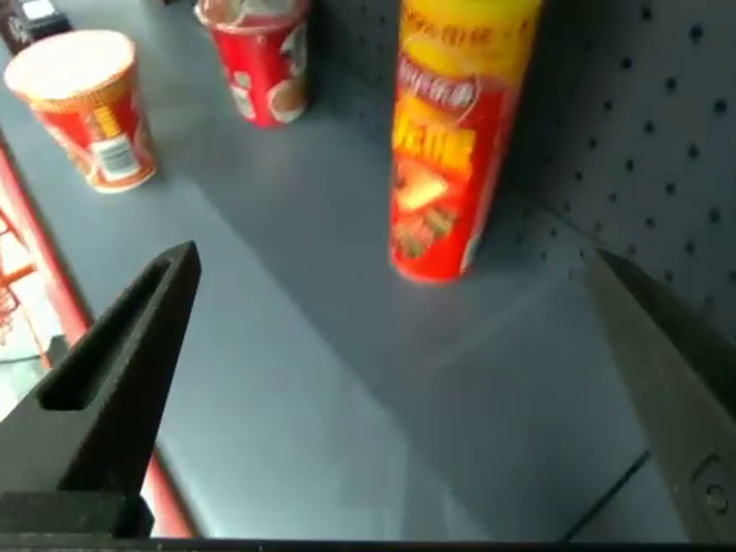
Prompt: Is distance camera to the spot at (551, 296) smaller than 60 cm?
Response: yes

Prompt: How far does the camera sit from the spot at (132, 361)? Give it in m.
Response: 0.085 m

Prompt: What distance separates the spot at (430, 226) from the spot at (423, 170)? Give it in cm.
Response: 4.7 cm

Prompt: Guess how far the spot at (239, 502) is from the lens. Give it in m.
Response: 0.293 m

